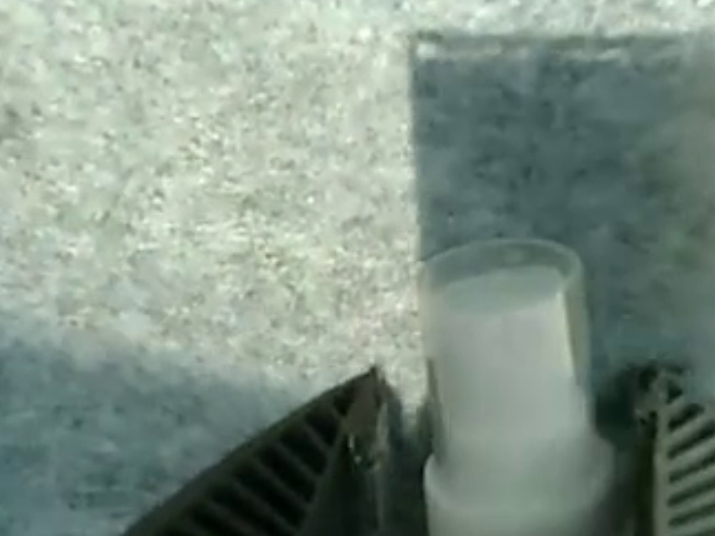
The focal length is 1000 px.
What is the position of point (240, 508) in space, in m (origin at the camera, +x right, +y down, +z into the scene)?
(-0.012, 0.025, 0.106)

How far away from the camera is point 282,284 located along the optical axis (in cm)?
11.4

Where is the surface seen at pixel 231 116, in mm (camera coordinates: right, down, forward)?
(-13, -16, 105)

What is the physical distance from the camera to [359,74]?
10.2cm

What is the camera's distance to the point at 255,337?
0.384 feet

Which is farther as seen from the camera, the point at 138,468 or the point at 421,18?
the point at 138,468

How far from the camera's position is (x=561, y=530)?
0.10 metres

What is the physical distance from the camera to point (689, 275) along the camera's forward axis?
10.7 cm

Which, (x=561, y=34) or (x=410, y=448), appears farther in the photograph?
(x=410, y=448)

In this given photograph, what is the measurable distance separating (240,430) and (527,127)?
5.2 cm

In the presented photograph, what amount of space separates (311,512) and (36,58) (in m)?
0.06

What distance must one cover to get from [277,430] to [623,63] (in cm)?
5.4

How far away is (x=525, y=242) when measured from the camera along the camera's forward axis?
0.354ft

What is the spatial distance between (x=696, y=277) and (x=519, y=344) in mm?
24

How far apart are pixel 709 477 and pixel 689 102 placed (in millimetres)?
38

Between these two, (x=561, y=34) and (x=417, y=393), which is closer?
(x=561, y=34)

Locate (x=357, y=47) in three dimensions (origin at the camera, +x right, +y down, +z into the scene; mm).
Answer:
(0, -22, 100)

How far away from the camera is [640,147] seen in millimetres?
102

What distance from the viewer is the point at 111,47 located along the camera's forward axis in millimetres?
103

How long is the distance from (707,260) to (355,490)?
4.8 centimetres

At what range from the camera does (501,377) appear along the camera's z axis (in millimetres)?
100
